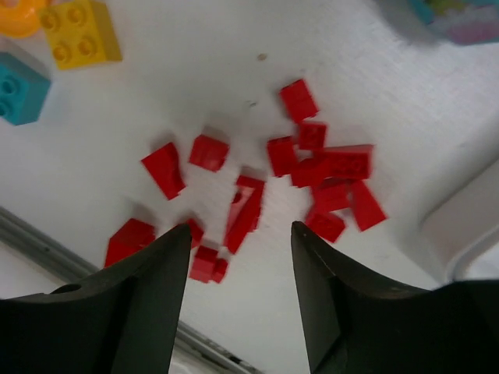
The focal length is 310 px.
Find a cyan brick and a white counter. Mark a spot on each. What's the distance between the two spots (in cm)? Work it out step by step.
Cyan brick: pixel (21, 87), depth ≈ 18.1 cm
White counter: pixel (196, 74), depth ≈ 18.4 cm
Offset in the image plane ≈ 10.4 cm
Depth offset = 18.4 − 18.1 = 0.3 cm
Straight-line distance = √(offset in the image plane² + depth offset²) = √(10.4² + 0.3²) = 10.4 cm
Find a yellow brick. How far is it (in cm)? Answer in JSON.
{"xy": [80, 32], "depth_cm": 16.5}
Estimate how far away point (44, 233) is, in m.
0.244
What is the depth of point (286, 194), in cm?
20.6
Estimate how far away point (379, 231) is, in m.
0.208
